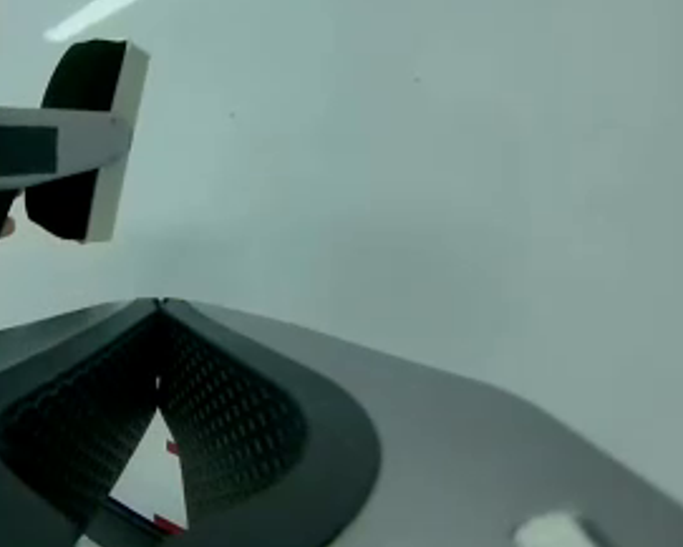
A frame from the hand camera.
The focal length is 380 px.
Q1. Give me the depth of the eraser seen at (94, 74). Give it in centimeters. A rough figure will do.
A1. It's 14 cm away.

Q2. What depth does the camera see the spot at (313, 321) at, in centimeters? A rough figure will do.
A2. Depth: 24 cm.

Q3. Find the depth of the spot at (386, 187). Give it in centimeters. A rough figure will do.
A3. Approximately 22 cm.

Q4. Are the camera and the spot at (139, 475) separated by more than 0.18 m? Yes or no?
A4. yes

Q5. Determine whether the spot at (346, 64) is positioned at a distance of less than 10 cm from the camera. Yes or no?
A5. no

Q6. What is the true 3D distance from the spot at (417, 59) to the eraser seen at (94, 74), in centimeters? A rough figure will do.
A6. It's about 18 cm.

